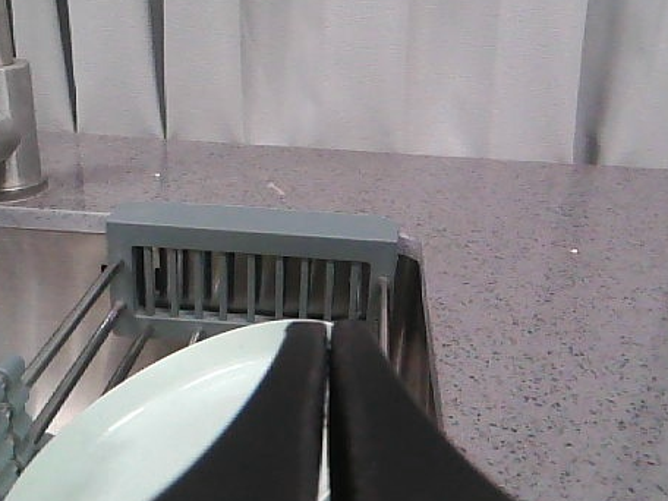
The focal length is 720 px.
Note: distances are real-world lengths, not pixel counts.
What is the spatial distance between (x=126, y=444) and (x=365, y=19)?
14.18 inches

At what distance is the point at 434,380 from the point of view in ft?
1.001

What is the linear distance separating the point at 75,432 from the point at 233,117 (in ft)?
1.022

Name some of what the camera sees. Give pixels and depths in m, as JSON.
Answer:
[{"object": "drying rack", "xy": [251, 264], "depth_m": 0.450}]

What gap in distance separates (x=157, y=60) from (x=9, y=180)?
175 mm

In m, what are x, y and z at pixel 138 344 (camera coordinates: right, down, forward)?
(-0.119, 0.057, 0.445)

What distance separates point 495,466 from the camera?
259 mm

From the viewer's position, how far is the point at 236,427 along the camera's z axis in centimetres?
8.4

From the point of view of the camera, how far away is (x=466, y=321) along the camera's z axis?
350mm

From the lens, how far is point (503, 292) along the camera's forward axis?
0.376 m

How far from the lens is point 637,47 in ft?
1.790

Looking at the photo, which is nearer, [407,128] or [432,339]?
[432,339]

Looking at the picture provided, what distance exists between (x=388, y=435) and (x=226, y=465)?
1.9 centimetres

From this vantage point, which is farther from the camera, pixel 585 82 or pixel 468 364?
pixel 585 82

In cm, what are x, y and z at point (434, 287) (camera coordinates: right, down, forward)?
(5.3, 1.9, 38.1)

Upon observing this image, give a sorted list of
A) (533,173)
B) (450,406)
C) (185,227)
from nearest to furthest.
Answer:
1. (450,406)
2. (185,227)
3. (533,173)

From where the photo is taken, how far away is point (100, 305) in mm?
442

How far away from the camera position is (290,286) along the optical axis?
1.495 feet
